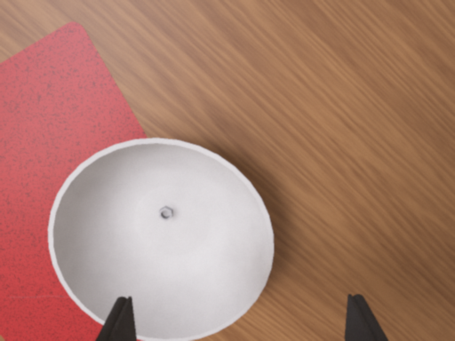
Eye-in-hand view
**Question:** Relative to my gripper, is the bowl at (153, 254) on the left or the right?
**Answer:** Left.

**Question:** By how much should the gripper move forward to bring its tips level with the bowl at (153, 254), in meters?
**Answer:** Approx. 0.131 m.

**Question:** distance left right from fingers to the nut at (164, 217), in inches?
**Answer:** 2.2 in left.

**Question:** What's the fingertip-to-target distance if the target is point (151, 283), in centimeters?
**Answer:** Approx. 15.3 cm.

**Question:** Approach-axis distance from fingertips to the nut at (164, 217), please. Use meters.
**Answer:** Approx. 0.130 m.

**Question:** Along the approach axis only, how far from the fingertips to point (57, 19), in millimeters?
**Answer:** Approx. 137 mm.

